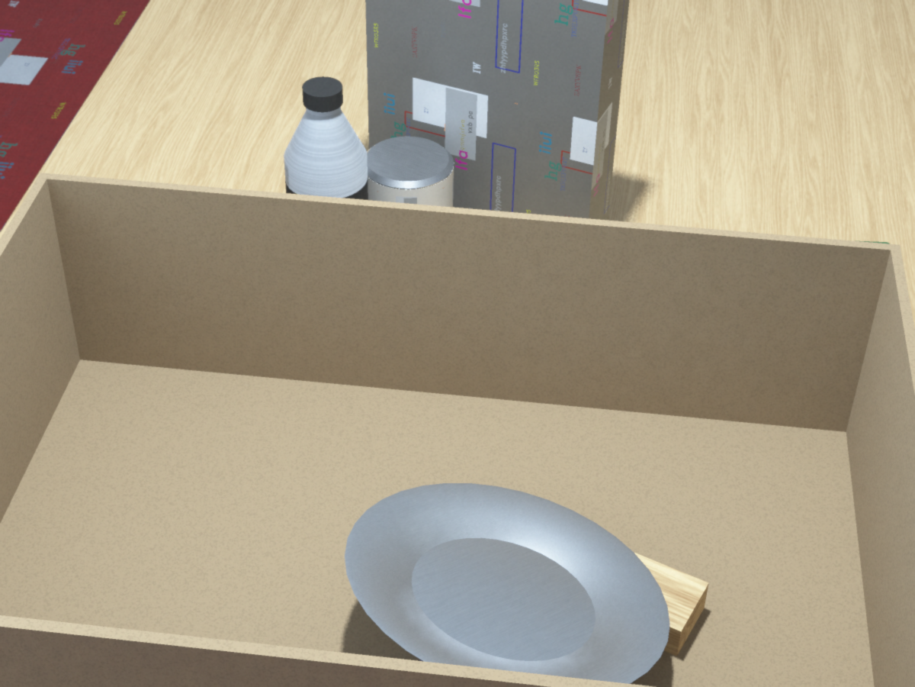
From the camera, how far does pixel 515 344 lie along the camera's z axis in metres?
1.11

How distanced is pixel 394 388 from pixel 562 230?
7.81 inches

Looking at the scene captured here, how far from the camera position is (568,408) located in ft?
3.75

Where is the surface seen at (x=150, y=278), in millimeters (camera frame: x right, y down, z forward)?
(-226, -48, 1117)

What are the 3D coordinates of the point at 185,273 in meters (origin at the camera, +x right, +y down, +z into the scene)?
(-0.199, -0.051, 1.111)

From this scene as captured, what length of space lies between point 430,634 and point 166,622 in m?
0.20

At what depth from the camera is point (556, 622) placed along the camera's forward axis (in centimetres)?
93.0

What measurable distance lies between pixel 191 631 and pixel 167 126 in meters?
0.62

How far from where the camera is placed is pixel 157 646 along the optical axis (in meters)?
0.76

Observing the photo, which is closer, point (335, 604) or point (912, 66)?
point (335, 604)

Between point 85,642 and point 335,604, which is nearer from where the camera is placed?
point 85,642

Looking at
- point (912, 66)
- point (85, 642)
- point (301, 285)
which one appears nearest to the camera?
point (85, 642)

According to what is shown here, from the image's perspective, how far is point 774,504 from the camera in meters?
1.07

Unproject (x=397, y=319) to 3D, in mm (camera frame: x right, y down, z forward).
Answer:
(-44, -18, 1113)

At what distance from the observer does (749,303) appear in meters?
1.06

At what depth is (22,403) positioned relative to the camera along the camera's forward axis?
1064mm

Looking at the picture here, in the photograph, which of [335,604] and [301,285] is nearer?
[335,604]

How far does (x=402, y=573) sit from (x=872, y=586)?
306 millimetres

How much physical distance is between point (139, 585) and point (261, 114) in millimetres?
602

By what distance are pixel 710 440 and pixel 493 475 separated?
165mm

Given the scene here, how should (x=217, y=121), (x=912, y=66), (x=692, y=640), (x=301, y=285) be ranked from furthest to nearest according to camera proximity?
1. (x=912, y=66)
2. (x=217, y=121)
3. (x=301, y=285)
4. (x=692, y=640)

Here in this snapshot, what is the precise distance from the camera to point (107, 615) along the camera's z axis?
982mm

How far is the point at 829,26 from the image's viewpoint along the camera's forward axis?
162.8 centimetres
